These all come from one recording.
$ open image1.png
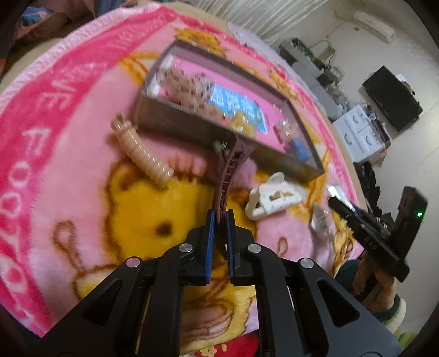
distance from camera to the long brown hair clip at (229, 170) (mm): 134
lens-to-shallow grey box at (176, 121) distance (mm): 147
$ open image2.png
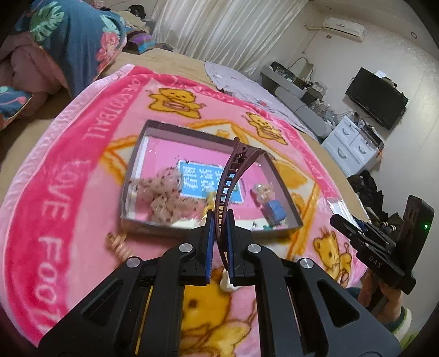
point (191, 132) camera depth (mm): 353
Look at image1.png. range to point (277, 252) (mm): 163
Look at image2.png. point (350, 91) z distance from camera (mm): 1411
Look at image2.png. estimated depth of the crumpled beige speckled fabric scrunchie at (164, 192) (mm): 220
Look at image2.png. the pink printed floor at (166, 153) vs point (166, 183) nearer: point (166, 183)
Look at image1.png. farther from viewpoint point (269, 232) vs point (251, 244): point (269, 232)
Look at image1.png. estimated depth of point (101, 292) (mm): 41
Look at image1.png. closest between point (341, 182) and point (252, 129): point (252, 129)
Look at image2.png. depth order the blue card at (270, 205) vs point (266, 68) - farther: point (266, 68)
